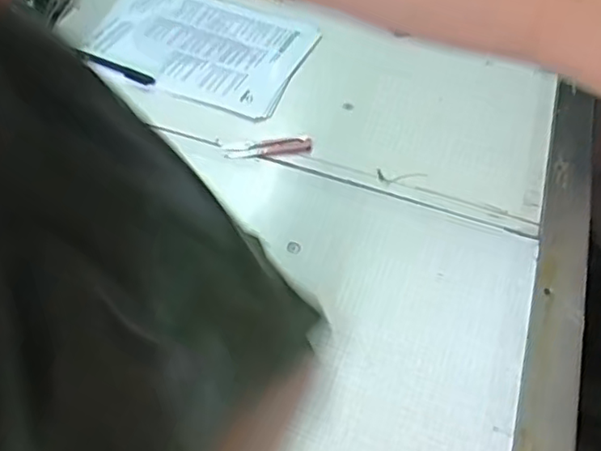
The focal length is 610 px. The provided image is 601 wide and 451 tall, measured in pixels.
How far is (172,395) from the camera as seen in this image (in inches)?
15.68

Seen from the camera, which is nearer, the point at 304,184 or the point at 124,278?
the point at 124,278

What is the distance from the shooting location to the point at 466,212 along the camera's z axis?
67.8cm

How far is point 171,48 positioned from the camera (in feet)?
2.702

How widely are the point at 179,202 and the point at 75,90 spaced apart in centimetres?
9.7

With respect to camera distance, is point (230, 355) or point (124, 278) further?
point (230, 355)

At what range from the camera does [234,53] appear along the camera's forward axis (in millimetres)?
796

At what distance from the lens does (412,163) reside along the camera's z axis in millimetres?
784

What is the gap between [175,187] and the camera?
0.402 m

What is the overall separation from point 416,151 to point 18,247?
548mm

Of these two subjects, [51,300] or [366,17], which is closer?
[366,17]

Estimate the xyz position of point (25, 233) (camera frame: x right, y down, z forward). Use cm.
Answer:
(-15.3, 0.5, 33.5)

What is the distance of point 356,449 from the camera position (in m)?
0.515

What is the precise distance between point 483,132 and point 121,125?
495mm

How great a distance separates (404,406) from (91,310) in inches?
11.77

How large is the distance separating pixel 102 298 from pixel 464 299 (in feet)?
1.237

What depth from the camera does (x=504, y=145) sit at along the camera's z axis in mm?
744

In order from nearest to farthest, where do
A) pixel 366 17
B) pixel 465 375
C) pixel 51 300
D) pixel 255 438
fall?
pixel 366 17 < pixel 51 300 < pixel 255 438 < pixel 465 375

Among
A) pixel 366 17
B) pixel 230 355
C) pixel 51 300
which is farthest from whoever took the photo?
pixel 230 355

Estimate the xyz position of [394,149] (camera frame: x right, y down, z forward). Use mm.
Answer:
(119, -96, 781)

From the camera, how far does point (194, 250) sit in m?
0.411

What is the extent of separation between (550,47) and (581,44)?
0.044 feet

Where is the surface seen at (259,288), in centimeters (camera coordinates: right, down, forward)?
(-3.0, 4.6, 45.0)
